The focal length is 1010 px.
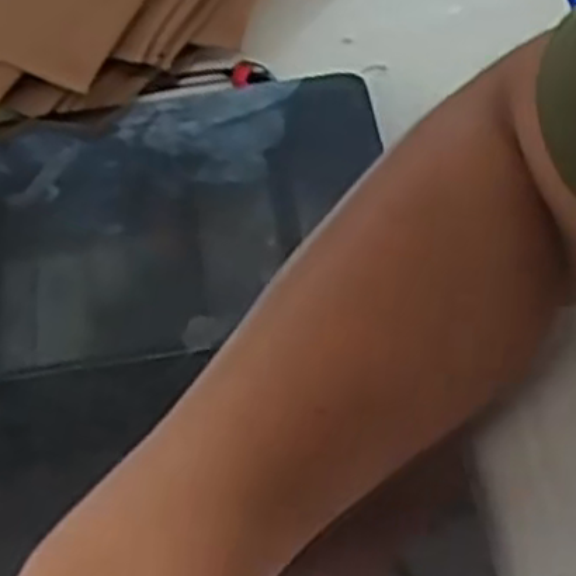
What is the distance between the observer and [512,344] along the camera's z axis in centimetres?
33.7

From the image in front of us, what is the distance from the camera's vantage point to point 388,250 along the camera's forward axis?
0.31 meters

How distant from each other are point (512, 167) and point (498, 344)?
5.8 centimetres

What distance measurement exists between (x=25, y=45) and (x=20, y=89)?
20 millimetres

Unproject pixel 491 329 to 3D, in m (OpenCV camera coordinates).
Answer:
(0.066, 0.014, 0.328)

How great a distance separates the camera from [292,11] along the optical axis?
51.6 cm

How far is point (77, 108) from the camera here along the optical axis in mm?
465

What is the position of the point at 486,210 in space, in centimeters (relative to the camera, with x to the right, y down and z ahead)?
(6.4, -2.5, 32.1)

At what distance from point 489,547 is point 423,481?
0.104ft

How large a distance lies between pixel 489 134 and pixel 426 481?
121mm

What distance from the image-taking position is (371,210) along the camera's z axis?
1.036 feet

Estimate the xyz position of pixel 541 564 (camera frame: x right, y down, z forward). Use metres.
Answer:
(0.085, 0.092, 0.334)

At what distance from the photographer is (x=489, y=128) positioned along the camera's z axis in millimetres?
328

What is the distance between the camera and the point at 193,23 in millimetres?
482

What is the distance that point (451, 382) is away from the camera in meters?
0.32

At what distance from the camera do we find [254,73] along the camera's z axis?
0.48 meters
